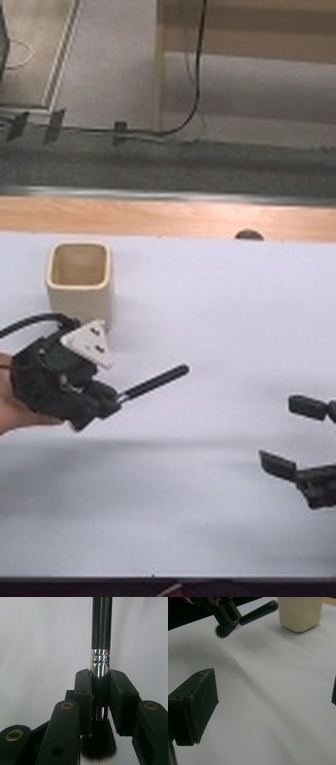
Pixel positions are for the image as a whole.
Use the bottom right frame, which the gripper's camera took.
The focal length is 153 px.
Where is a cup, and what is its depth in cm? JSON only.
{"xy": [298, 613], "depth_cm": 32.5}
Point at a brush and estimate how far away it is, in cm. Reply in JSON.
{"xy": [256, 613], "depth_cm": 18.9}
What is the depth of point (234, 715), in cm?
22.3
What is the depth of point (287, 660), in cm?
29.7
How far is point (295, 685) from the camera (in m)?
0.247
